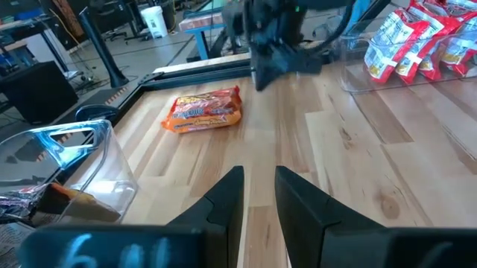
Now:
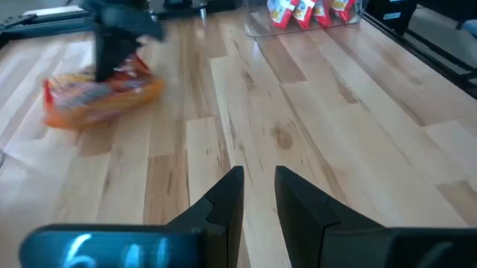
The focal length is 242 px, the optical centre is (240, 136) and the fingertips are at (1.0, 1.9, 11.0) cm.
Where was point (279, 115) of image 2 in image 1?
[382, 180]
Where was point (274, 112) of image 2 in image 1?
[376, 175]
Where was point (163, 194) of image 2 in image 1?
[261, 246]
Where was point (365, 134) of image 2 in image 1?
out of view
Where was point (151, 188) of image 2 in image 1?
[250, 238]
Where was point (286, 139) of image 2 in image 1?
[391, 207]
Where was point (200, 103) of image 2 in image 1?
[296, 158]
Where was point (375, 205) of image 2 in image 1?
out of view
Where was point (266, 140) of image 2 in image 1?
[367, 205]
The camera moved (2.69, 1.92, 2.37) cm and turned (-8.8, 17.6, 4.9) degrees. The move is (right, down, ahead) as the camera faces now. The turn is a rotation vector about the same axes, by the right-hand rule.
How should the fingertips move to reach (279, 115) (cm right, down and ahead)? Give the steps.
Same point in image 1: (382, 180)
Lens distortion: small, but the point shifts too little to triangulate reliably
Estimated depth ~ 30.1 cm
Right of the camera = (x - centre x) * depth / focal length = (279 - 240) * 30.1 / 242 = 4.9 cm
Down from the camera = (y - centre y) * depth / focal length = (115 - 136) * 30.1 / 242 = -2.6 cm
Offset = (right, down, depth) - fingertips = (4.9, -2.6, 30.1) - (1.0, 1.9, 11.0) = (3.9, -4.5, 19.1) cm
Would the fingertips close on that exact spot? no
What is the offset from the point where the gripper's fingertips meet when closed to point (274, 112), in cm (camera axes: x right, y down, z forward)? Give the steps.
Same point in image 1: (376, 175)
Lens distortion: small, but the point shifts too little to triangulate reliably
Estimated depth ~ 30.6 cm
Right of the camera = (x - centre x) * depth / focal length = (274 - 240) * 30.6 / 242 = 4.3 cm
Down from the camera = (y - centre y) * depth / focal length = (112 - 136) * 30.6 / 242 = -3.0 cm
Offset = (right, down, depth) - fingertips = (4.3, -3.0, 30.6) - (1.0, 1.9, 11.0) = (3.3, -4.9, 19.6) cm
Would the fingertips close on that exact spot? no
